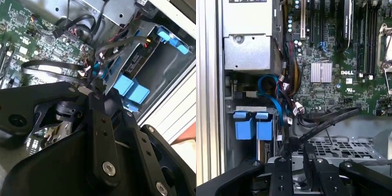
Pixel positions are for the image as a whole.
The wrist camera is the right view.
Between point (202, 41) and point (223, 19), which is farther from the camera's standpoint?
point (202, 41)

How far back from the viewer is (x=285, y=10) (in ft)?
1.07

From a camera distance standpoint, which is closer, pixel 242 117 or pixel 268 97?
pixel 242 117

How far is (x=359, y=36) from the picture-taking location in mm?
333

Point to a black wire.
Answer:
(329, 122)

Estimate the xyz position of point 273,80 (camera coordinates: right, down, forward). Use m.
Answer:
(-0.036, -0.031, 0.287)

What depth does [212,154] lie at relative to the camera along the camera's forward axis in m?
0.39

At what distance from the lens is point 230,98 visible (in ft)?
0.76

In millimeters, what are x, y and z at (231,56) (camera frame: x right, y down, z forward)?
(-83, -56, 209)

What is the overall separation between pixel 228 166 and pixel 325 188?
0.656ft

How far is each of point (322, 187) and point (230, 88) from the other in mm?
197

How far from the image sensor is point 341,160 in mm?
283

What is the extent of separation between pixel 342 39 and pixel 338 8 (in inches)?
3.62

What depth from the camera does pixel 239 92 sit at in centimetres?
23.8

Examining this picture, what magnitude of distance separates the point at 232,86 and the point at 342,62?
0.23 m

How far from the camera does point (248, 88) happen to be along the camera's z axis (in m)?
0.28

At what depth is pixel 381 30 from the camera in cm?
34.0

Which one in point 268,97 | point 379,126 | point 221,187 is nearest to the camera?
point 221,187
